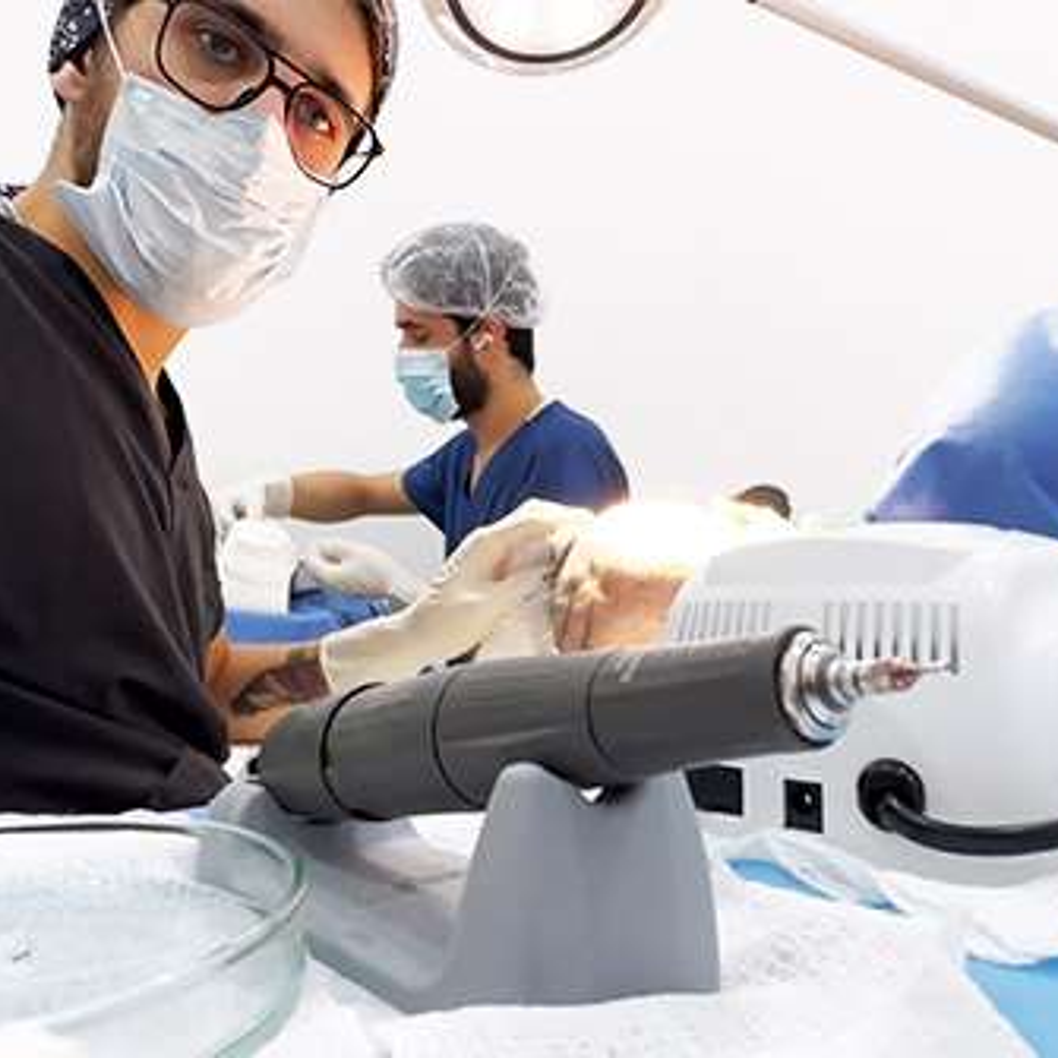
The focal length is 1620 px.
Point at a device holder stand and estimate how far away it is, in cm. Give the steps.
Location: (510, 898)
Opposite edges: (213, 816), (712, 904)
Apparent span = sqrt((712 - 213)^2 + (904 - 816)^2) = 507 px
Actual span: about 12.0 cm
Depth = focal length * actual span / apparent span = 1620 * 12.0 / 507 = 38.3 cm
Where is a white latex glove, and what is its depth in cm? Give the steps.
Location: (456, 601)
Opposite edges: (330, 690), (585, 513)
Apparent span = sqrt((585 - 330)^2 + (690 - 513)^2) = 310 px
Actual span: about 19.2 cm
Depth = focal length * actual span / apparent span = 1620 * 19.2 / 310 = 100.3 cm
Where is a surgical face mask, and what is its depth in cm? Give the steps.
Location: (194, 203)
Opposite edges: (108, 134), (285, 276)
Apparent span = sqrt((285 - 108)^2 + (276 - 134)^2) = 227 px
Actual span: about 12.2 cm
Depth = focal length * actual span / apparent span = 1620 * 12.2 / 227 = 87.1 cm
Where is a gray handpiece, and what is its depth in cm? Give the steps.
Location: (563, 724)
Opposite edges: (254, 769), (917, 667)
Apparent span = sqrt((917 - 254)^2 + (769 - 667)^2) = 671 px
Actual span: about 16.0 cm
Depth = focal length * actual span / apparent span = 1620 * 16.0 / 671 = 38.6 cm
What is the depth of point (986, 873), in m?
0.523
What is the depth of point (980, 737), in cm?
53.4
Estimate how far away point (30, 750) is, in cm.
71.6
